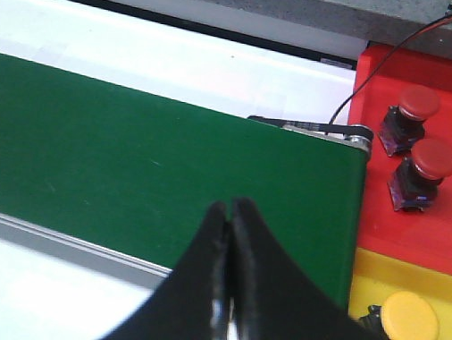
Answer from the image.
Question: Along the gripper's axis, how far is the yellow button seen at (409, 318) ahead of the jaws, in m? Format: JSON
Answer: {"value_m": 0.129}

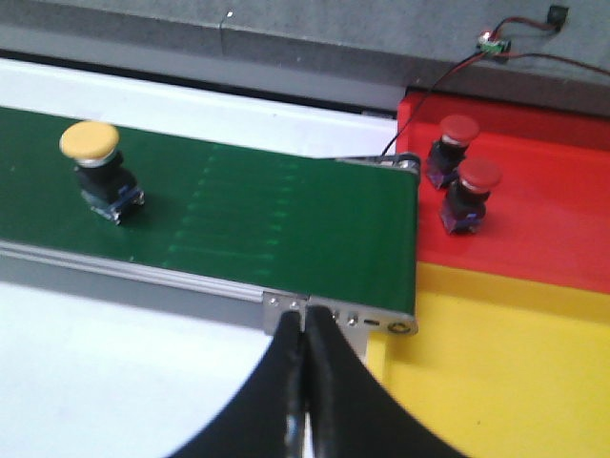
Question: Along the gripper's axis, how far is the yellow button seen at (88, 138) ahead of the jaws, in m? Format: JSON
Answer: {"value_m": 0.230}

